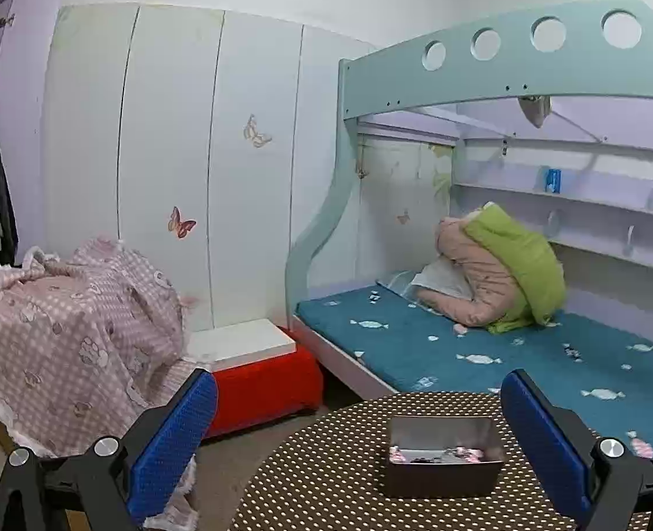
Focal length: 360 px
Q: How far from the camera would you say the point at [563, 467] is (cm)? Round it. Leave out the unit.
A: 6
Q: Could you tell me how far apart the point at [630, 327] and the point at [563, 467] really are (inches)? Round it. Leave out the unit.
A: 75
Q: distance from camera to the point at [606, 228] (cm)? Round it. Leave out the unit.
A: 133
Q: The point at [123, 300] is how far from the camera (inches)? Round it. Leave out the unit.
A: 35
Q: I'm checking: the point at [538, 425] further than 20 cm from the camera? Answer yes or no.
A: No
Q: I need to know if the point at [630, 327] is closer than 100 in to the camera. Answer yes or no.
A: Yes
